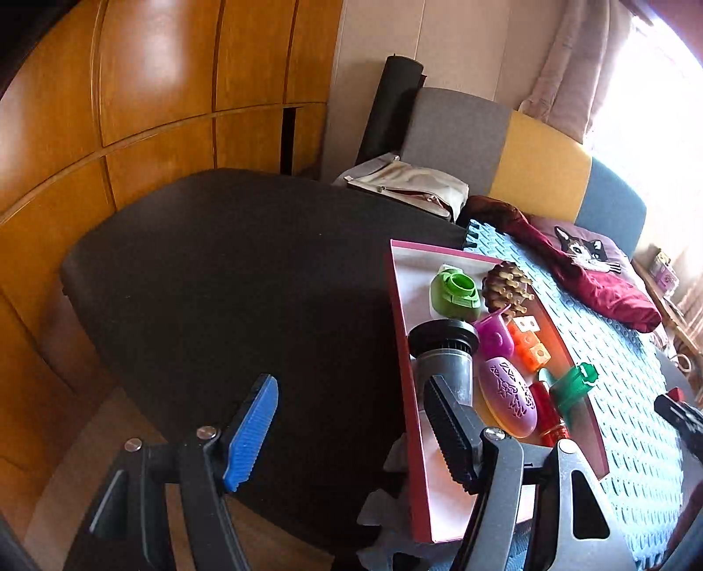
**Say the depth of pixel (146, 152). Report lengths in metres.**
Somewhere near 0.471 metres.

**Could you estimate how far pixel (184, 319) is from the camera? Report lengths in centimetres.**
I'd estimate 25.6 centimetres.

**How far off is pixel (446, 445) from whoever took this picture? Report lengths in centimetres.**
About 8.2 centimetres from the camera.

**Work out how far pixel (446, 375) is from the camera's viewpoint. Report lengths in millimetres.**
Roughly 169 millimetres from the viewpoint.

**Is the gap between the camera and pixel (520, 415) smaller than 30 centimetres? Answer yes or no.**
Yes

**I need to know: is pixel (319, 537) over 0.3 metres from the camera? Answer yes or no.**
No

